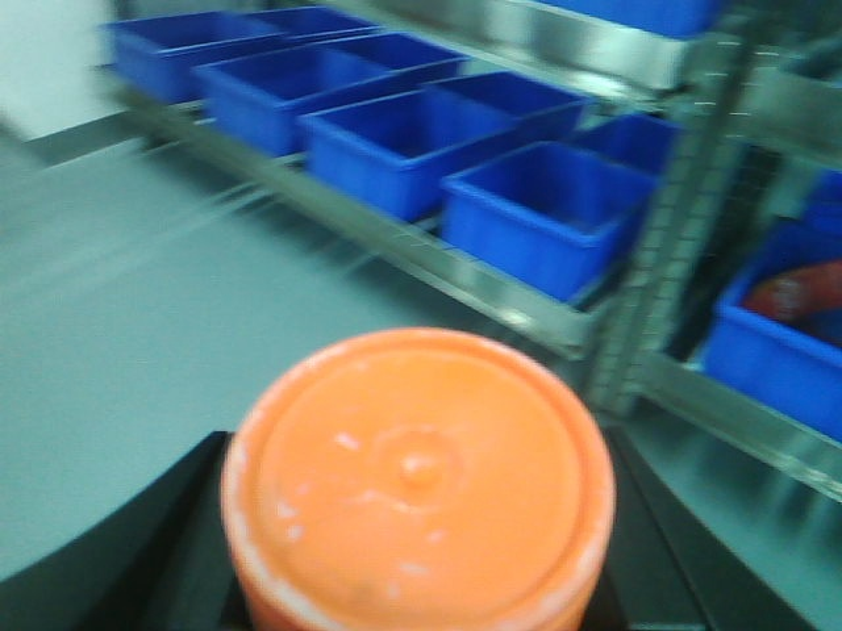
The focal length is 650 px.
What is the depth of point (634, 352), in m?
1.277
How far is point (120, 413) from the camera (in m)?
1.475
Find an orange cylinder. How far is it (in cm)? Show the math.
Location: (417, 475)
Opposite edges: (221, 479), (613, 479)
Apparent span = 613 − 221 = 392 px
Physical span ≈ 5.4 cm
Distance from the camera = focal length × physical span ÷ apparent span = 650 × 5.4 ÷ 392 = 9.0 cm
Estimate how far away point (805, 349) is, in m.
1.056
